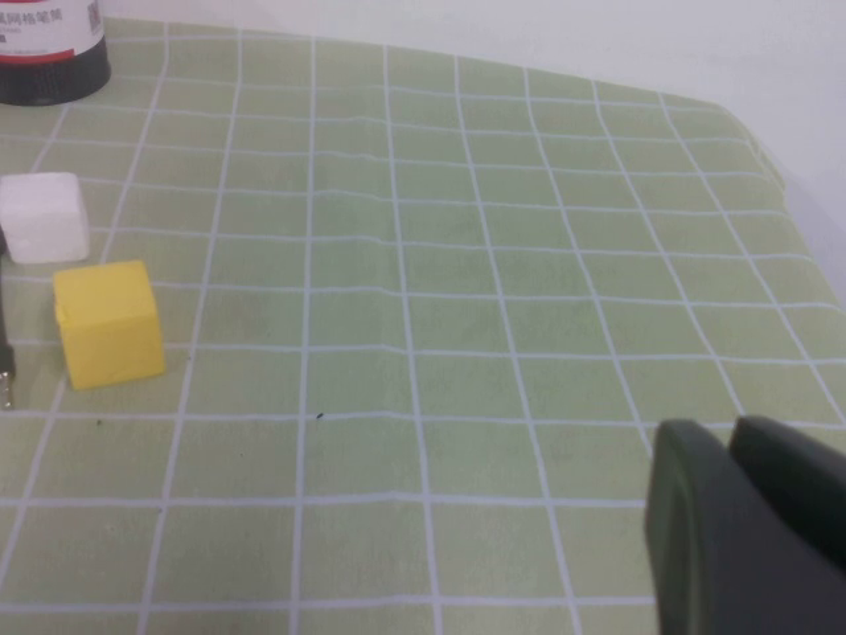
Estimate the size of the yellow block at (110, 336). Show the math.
Real size ≈ 4.9 cm
Endpoints: (98, 265), (119, 383)
Apparent size = √((119 - 98)² + (383 - 265)²) = 120 px
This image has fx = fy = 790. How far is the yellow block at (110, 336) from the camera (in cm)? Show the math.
Depth = focal length · real size / apparent size = 790 · 4.9 / 120 = 32.3 cm
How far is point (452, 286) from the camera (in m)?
0.407
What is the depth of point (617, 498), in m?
0.322
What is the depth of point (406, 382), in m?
0.353
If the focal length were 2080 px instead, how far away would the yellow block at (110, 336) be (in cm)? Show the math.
Depth = focal length · real size / apparent size = 2080 · 4.9 / 120 = 84.9 cm
